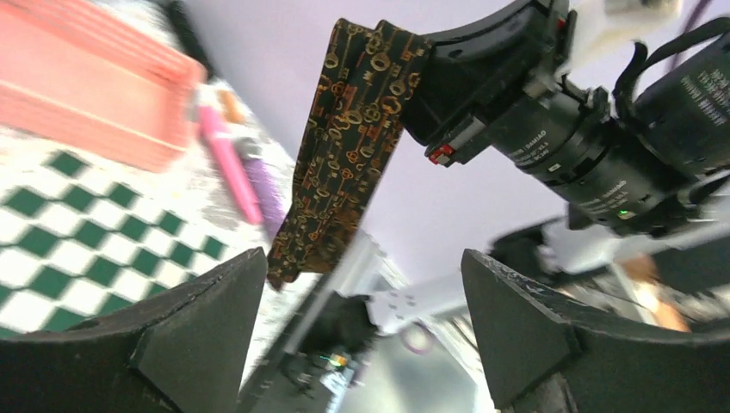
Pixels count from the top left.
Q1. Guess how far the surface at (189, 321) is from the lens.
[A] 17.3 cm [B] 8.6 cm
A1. B

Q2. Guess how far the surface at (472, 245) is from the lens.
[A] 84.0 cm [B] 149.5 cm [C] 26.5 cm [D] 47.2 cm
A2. A

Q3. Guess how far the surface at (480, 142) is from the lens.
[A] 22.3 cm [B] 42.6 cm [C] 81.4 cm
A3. A

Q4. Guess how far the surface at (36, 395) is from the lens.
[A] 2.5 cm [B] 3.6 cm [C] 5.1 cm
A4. C

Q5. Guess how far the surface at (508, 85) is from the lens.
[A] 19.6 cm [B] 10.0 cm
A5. A

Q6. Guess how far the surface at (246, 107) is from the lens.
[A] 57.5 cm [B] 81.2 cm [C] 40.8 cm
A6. B

